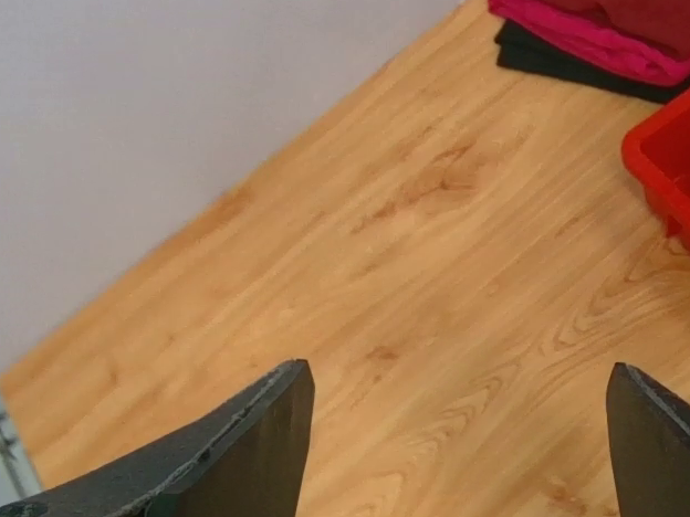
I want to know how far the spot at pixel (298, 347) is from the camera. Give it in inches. 24.1
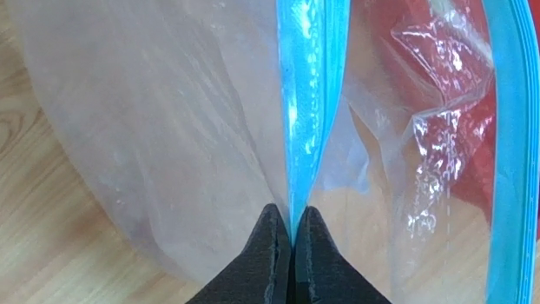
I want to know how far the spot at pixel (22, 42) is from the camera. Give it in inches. 11.8
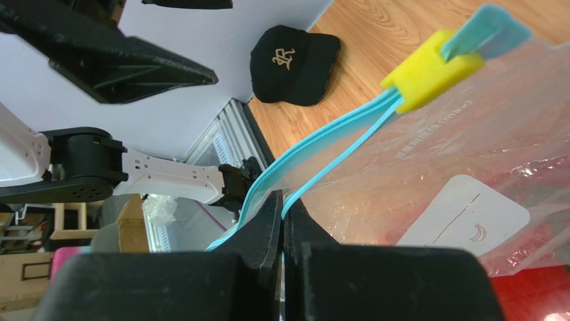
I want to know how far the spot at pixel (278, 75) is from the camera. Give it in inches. 25.6
